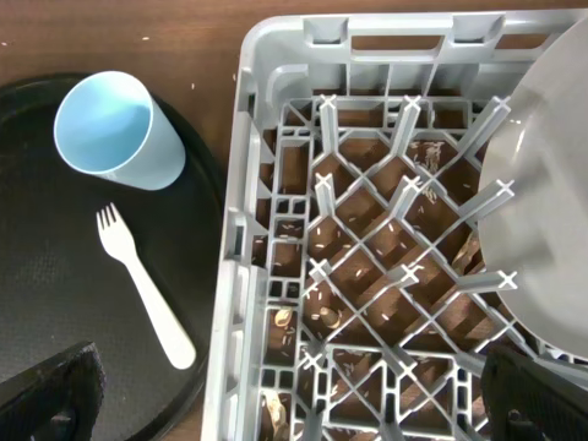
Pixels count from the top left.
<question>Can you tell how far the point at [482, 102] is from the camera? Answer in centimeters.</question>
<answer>around 32.1 centimeters</answer>
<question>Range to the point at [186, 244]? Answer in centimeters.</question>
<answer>around 34.1 centimeters</answer>
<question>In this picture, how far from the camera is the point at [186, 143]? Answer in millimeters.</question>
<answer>around 350 millimeters</answer>
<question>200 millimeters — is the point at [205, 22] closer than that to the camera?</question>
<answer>no</answer>
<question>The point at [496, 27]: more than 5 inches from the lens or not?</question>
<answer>yes</answer>
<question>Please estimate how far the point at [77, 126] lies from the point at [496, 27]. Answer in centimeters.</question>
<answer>around 29.9 centimeters</answer>
